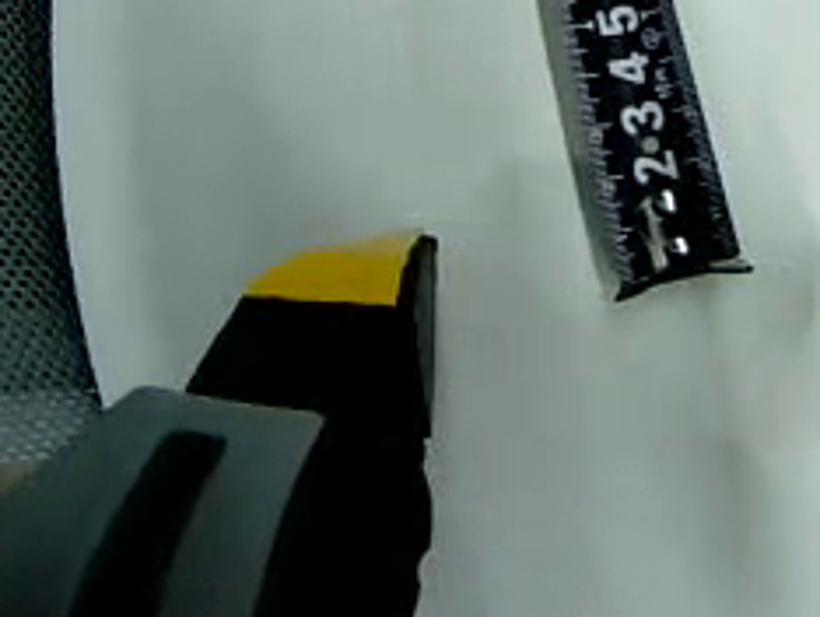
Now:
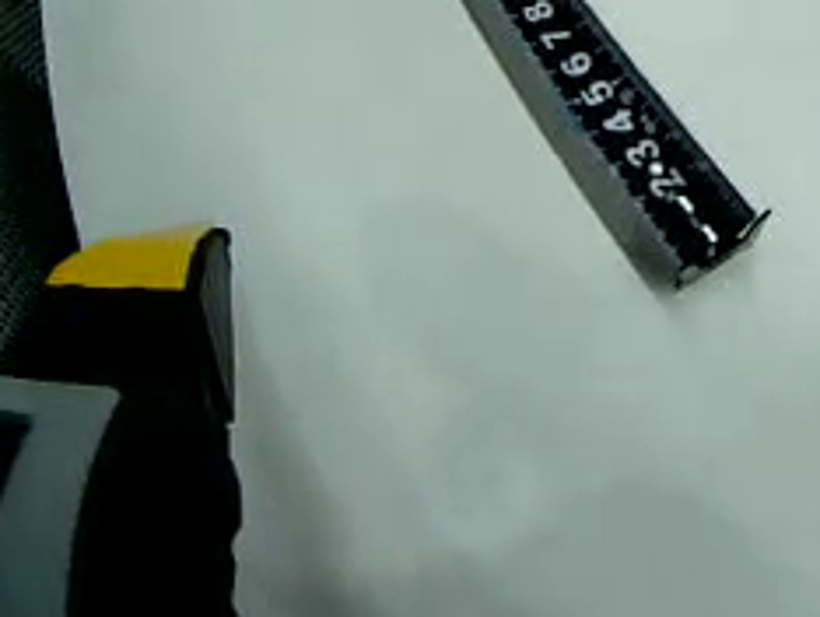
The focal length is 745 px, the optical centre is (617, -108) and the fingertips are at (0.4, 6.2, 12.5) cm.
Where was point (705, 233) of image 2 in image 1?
[672, 247]
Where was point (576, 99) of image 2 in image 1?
[588, 23]
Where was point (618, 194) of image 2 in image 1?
[595, 161]
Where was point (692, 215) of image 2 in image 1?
[665, 223]
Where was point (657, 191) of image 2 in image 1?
[640, 174]
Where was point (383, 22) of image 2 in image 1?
out of view
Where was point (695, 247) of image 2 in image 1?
[651, 267]
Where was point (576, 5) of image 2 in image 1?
out of view
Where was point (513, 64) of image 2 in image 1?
out of view
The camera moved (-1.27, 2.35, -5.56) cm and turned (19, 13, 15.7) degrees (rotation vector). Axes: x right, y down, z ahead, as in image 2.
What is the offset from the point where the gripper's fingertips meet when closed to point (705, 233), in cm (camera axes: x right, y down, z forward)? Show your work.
Same point in image 1: (672, 247)
Lens distortion: noticeable, but triangulation still works here
With the camera's turn undone = (672, 247) rotated by (-19, -13, -15.7) degrees = (653, 603)
Parallax in y = 603 - 233 = 370 px
Pixels from centre = 603 - (-108) = 711 px
Depth = (focal length * move down - pixels from centre * move ahead) / parallax = (745 * 2.35 - 711 * (-5.56)) / 370 = (1750.75 - (-3953.16)) / 370 = 5703.91 / 370 = 15.4 cm
Right of the camera ≈ 2.0 cm
Down from the camera ≈ 7.6 cm
From the fingertips = (right, down, depth) - fingertips = (2.0, 7.6, 15.4) - (0.4, 6.2, 12.5) = (1.6, 1.4, 2.9) cm
Between the fingers? no
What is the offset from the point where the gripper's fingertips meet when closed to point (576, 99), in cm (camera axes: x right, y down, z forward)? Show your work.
Same point in image 1: (588, 23)
Lens distortion: small
With the camera's turn undone = (588, 23) rotated by (-19, -13, -15.7) degrees = (481, 341)
Parallax in y = 341 - 99 = 242 px
Pixels from centre = 341 - (-108) = 449 px
Depth = (focal length * move down - pixels from centre * move ahead) / parallax = (745 * 2.35 - 449 * (-5.56)) / 242 = (1750.75 - (-2496.44)) / 242 = 4247.19 / 242 = 17.6 cm
Right of the camera = (x - centre x) * depth / focal length = (576 - 617) * 17.6 / 745 = -1.0 cm
Down from the camera = (y - centre y) * depth / focal length = (99 - (-108)) * 17.6 / 745 = 4.9 cm
From the fingertips = (right, down, depth) - fingertips = (-1.0, 4.9, 17.6) - (0.4, 6.2, 12.5) = (-1.4, -1.3, 5.1) cm
Between the fingers? no
